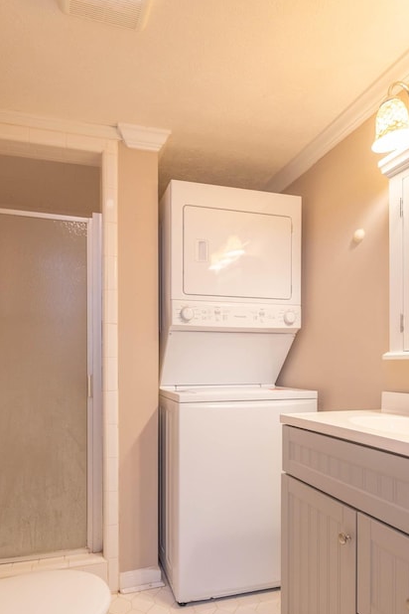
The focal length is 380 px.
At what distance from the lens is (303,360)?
216cm

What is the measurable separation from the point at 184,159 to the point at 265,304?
3.15ft

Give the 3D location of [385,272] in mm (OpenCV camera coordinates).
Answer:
(757, -126, 1679)

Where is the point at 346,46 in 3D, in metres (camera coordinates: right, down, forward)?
(0.50, -0.91, 1.55)

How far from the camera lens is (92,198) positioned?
2588mm

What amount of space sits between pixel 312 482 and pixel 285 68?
1534 millimetres

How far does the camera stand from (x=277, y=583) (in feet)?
5.67

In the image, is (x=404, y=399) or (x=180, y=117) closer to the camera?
(x=404, y=399)

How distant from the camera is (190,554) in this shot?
159 centimetres

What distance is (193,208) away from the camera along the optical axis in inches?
79.8

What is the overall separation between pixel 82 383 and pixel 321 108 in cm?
175

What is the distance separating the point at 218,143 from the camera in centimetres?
217

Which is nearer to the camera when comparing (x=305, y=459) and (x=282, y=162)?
(x=305, y=459)

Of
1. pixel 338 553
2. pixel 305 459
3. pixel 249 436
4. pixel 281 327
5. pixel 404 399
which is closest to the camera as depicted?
pixel 338 553

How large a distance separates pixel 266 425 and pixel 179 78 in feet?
5.03

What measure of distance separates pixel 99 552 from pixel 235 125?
2.25 meters

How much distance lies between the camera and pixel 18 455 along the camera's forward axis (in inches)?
73.2

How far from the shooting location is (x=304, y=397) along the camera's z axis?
6.22 ft

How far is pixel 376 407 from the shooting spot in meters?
1.63

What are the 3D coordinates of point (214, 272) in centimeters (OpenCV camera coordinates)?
(5, -16, 201)

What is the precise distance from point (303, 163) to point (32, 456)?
2.17m

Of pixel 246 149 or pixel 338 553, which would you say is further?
pixel 246 149

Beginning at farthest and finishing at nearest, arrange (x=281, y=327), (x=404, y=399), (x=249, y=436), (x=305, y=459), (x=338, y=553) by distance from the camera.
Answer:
(x=281, y=327), (x=249, y=436), (x=404, y=399), (x=305, y=459), (x=338, y=553)
